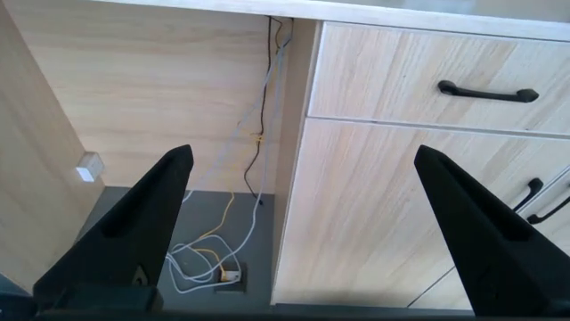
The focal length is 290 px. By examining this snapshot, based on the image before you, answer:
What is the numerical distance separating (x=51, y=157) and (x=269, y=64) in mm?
792

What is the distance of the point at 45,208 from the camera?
3.359ft

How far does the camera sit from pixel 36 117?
0.953m

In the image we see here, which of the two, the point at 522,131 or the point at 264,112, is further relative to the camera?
the point at 264,112

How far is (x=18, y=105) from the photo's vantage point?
887 mm

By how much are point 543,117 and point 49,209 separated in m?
1.328

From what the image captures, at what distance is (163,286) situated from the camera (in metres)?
1.118

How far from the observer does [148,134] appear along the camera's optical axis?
1.135m

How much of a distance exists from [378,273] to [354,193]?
1.188 ft

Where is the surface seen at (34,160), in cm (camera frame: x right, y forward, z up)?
(-78.5, 95.9, 5.2)

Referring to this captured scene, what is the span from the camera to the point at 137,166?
126.6 cm

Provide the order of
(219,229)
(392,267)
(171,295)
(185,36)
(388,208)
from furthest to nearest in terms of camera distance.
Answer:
(219,229) > (171,295) > (185,36) > (392,267) > (388,208)

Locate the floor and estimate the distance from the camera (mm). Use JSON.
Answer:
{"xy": [194, 263], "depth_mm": 1168}

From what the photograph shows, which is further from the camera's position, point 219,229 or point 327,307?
point 219,229

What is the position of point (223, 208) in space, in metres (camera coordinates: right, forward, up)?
(-0.263, 1.312, -0.141)

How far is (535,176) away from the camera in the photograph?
50.8 cm

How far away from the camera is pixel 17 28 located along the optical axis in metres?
0.858

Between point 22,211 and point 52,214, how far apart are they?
4.74 inches
